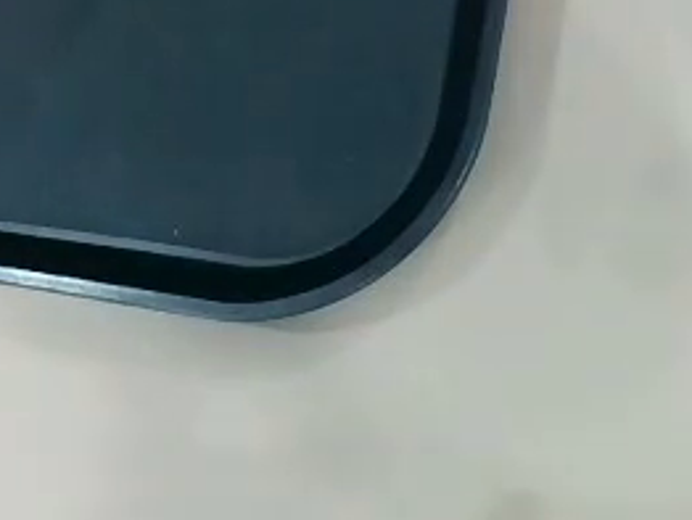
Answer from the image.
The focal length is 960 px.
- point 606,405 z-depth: 8 inches.
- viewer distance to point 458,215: 9 inches.
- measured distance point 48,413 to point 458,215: 5 inches.
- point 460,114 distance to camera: 9 inches.
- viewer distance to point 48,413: 10 inches.
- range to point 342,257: 9 inches.
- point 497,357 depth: 9 inches.
